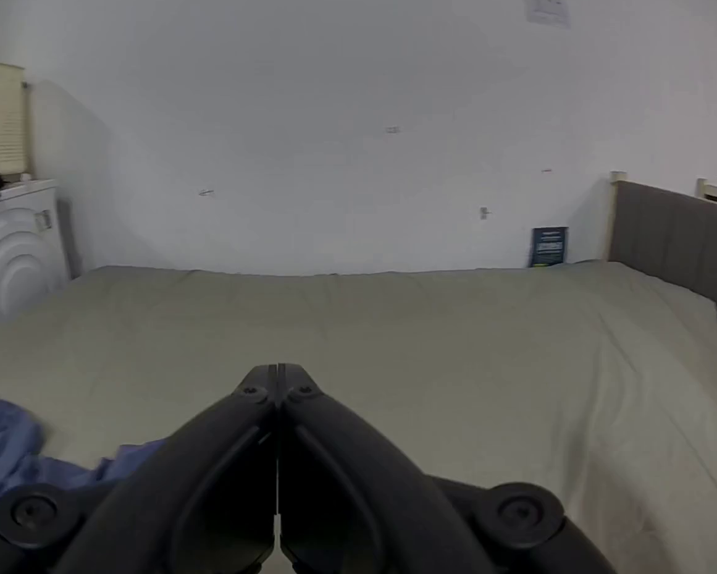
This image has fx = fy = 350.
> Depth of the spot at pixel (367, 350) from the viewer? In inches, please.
Its depth is about 29.1 inches.
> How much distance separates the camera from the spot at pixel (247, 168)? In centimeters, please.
It's 107.2 centimeters away.
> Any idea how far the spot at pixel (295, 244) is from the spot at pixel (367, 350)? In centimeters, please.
Around 57.6 centimeters, point to point.
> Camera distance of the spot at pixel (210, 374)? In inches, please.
24.1 inches from the camera.
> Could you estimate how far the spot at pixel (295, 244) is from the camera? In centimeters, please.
The spot at pixel (295, 244) sits about 118.7 centimeters away.
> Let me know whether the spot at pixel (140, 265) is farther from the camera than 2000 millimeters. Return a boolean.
false
